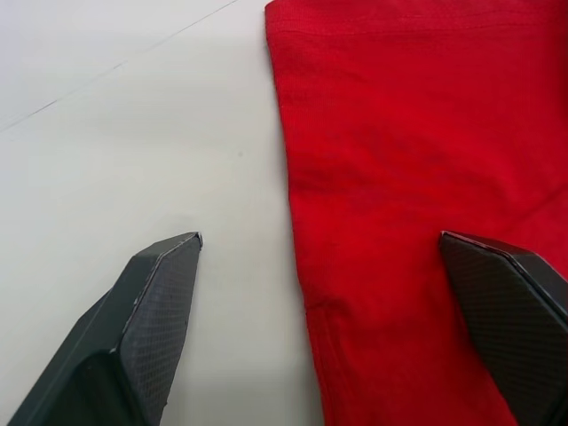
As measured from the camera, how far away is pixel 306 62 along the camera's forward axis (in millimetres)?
128

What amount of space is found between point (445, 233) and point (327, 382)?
0.05 meters

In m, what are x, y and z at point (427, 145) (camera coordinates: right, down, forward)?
(0.045, -0.021, 0.107)

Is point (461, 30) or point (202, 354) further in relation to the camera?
point (461, 30)

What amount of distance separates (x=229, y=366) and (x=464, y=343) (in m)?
0.06

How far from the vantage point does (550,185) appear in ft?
0.34

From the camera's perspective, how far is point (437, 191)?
0.339 ft

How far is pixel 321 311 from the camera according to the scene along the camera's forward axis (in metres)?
0.09

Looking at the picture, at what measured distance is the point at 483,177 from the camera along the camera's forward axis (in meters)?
0.10

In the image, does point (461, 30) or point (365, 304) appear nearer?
point (365, 304)

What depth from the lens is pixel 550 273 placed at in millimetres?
65

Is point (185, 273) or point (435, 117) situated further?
point (435, 117)

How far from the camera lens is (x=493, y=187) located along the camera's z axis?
0.10m

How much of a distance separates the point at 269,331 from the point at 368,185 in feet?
0.16

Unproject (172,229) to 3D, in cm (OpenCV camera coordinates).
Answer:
(-3.4, 0.5, 10.7)

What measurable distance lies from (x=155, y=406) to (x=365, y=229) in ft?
0.21

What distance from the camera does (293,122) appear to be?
11.8 cm

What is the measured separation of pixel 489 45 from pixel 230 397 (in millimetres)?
147

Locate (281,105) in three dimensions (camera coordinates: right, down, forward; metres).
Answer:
(-0.001, -0.037, 0.122)

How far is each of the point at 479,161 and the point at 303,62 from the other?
7.0cm

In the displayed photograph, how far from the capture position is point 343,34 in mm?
132
